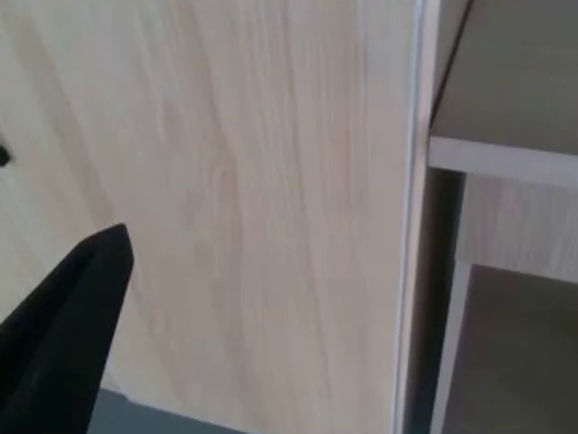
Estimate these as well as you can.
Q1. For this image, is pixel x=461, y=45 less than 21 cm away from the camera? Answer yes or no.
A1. no

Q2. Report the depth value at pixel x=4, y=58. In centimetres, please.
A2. 55.7 cm

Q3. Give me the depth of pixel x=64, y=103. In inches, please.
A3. 22.5 in

